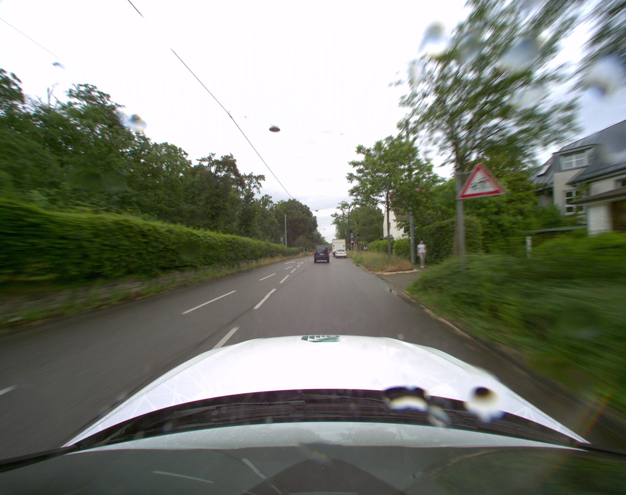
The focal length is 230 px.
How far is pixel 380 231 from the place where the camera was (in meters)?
59.5

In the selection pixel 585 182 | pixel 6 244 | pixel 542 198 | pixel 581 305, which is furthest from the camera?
pixel 542 198

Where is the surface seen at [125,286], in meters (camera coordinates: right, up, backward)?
(-6.51, -1.33, -7.94)

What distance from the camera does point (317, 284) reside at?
976 centimetres

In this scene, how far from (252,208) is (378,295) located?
3558cm

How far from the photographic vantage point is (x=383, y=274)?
41.7 ft

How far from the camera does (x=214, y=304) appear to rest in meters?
6.33

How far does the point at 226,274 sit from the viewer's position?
1486 cm

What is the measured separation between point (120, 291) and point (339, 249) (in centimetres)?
3103

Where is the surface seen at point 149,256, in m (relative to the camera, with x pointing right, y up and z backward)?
(-6.39, -0.38, -8.90)

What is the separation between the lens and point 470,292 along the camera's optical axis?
15.4ft

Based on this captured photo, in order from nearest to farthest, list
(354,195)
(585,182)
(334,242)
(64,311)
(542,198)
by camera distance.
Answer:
(64,311)
(354,195)
(585,182)
(542,198)
(334,242)

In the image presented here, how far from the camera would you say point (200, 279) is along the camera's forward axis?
39.4 ft

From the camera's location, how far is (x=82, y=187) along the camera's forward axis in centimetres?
1463

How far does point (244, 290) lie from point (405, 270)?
350 inches

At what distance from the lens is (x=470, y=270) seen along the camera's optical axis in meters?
4.71

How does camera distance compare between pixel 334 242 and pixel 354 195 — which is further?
pixel 334 242

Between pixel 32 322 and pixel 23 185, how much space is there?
12788mm

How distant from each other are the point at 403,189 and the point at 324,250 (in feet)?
42.5

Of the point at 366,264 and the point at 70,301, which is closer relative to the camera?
the point at 70,301

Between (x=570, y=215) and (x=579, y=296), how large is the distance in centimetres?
1950

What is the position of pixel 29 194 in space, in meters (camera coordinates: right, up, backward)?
(-13.93, 2.47, -11.33)

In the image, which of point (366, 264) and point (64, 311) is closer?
point (64, 311)
